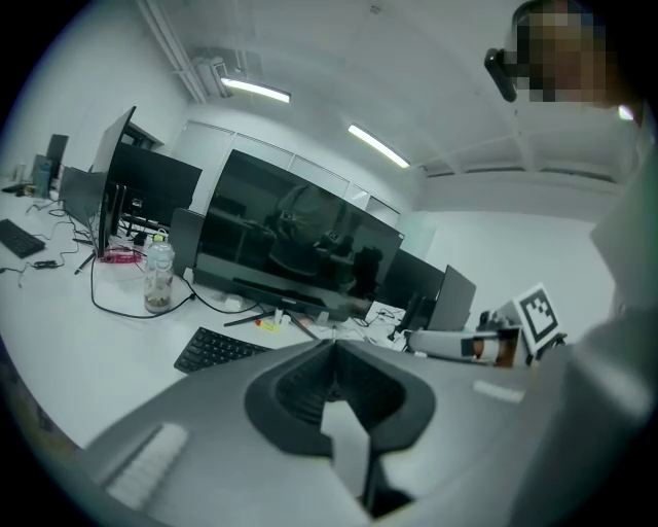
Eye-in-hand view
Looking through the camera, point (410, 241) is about 123.0 inches away.
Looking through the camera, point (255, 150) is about 92.3 inches away.
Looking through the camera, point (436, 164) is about 108.5 inches away.
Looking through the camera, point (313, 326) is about 22.7 inches away.
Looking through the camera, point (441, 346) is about 4.9 inches away.
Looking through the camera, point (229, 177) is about 13.2 inches away.
